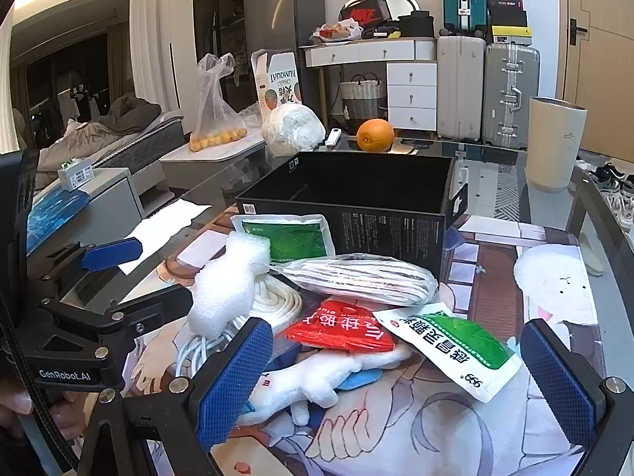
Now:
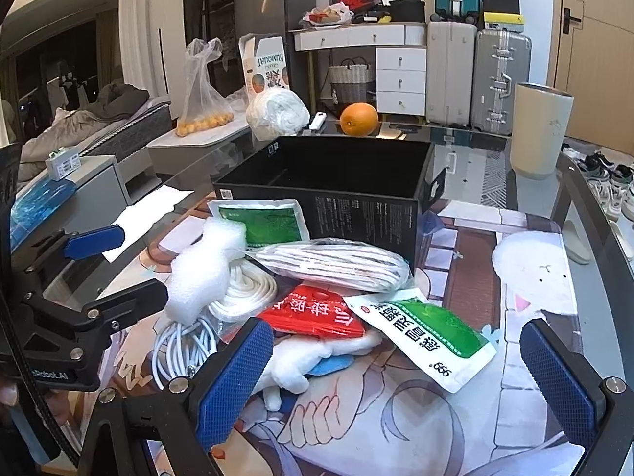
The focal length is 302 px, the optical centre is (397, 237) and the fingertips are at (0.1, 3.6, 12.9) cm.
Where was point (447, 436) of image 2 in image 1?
[476, 446]
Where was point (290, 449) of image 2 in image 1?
[318, 463]
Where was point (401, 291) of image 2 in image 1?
[428, 305]
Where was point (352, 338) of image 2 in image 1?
[382, 352]
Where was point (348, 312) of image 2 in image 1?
[379, 326]
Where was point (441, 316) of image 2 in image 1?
[469, 329]
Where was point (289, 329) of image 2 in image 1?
[319, 344]
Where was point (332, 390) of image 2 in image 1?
[361, 403]
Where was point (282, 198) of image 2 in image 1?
[308, 214]
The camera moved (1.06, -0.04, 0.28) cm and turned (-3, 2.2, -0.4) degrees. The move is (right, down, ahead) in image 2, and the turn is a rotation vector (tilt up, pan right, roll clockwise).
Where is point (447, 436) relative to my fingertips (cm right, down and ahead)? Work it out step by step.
Same point in image 1: (476, 446)
Lens distortion: too large to triangulate
Depth ≈ 14.0 cm
Right of the camera ≈ 2.8 cm
Down from the camera ≈ 11.1 cm
Offset = (right, down, depth) - fingertips = (2.8, 11.1, 14.0) - (0.1, 3.6, 12.9) = (2.7, 7.5, 1.1) cm
Between the fingers? no
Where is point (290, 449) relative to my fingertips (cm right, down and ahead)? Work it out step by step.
Same point in image 1: (318, 463)
Lens distortion: too large to triangulate
Depth ≈ 13.0 cm
Right of the camera ≈ -6.0 cm
Down from the camera ≈ 11.8 cm
Offset = (right, down, depth) - fingertips = (-6.0, 11.8, 13.0) - (0.1, 3.6, 12.9) = (-6.1, 8.2, 0.1) cm
Between the fingers? no
